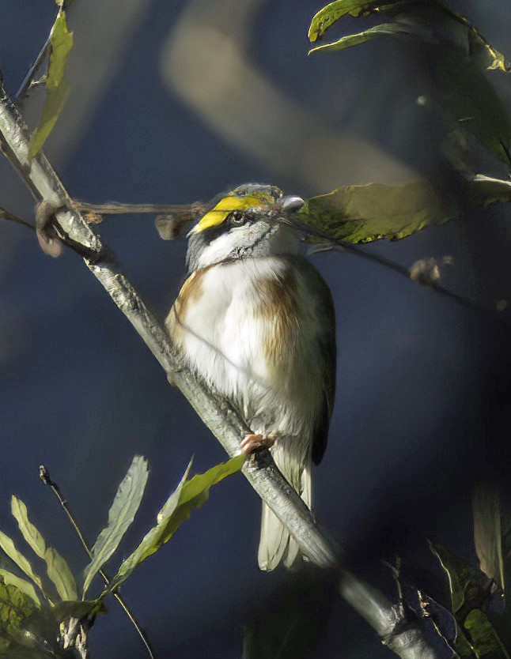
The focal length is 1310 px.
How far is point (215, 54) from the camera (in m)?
0.445
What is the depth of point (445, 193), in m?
0.366
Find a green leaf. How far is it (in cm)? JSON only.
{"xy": [377, 212], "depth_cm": 36.4}
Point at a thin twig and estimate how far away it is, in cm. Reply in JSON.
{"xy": [130, 207], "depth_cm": 37.0}
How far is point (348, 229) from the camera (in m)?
0.367
